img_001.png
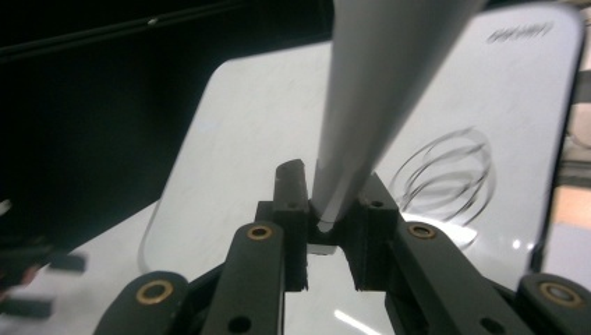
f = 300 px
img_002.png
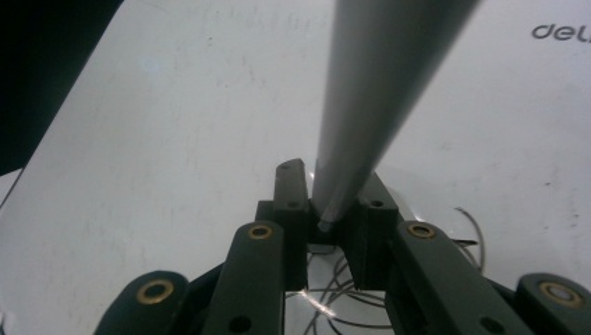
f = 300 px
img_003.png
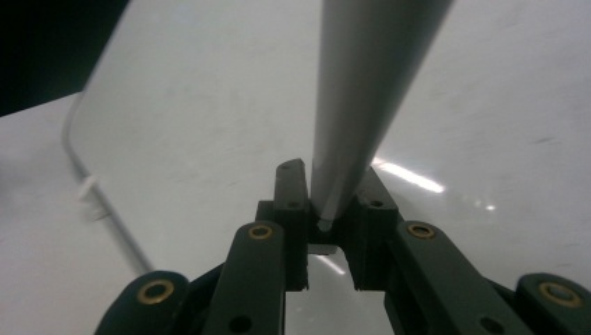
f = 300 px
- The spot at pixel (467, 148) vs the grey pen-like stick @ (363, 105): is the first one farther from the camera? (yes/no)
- yes
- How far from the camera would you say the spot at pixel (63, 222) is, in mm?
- The estimated depth of the spot at pixel (63, 222) from the camera is 260 mm.
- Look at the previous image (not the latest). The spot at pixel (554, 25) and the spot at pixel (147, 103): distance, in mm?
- As the crow flies, the spot at pixel (554, 25) to the spot at pixel (147, 103) is 224 mm.
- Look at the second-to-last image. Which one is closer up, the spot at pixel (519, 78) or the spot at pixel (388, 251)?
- In the comparison between the spot at pixel (519, 78) and the spot at pixel (388, 251), the closer to the camera is the spot at pixel (388, 251).
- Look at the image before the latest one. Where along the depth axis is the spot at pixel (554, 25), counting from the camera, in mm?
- As far as I can tell, the spot at pixel (554, 25) is 100 mm from the camera.
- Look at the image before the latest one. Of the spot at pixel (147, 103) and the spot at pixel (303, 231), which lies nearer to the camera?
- Weighing the spot at pixel (147, 103) against the spot at pixel (303, 231) for camera distance, the nearer is the spot at pixel (303, 231).
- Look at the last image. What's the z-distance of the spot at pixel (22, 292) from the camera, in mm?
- The spot at pixel (22, 292) is at a depth of 210 mm.
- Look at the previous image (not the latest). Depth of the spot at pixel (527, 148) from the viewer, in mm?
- Along the camera's viewing axis, the spot at pixel (527, 148) is 93 mm out.
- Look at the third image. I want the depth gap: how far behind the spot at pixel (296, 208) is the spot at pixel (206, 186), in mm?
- The distance from the camera to the spot at pixel (206, 186) exceeds that to the spot at pixel (296, 208) by 94 mm.
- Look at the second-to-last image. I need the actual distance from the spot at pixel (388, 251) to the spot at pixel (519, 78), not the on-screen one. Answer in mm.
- distance from the spot at pixel (388, 251) to the spot at pixel (519, 78) is roughly 77 mm
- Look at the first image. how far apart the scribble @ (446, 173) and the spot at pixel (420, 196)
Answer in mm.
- The real-world distance between the scribble @ (446, 173) and the spot at pixel (420, 196) is approximately 20 mm.
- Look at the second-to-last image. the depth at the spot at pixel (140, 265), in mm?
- From where the picture was taken, the spot at pixel (140, 265) is about 165 mm away.
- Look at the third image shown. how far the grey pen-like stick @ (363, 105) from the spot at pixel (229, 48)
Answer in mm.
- The actual distance between the grey pen-like stick @ (363, 105) and the spot at pixel (229, 48) is close to 177 mm.
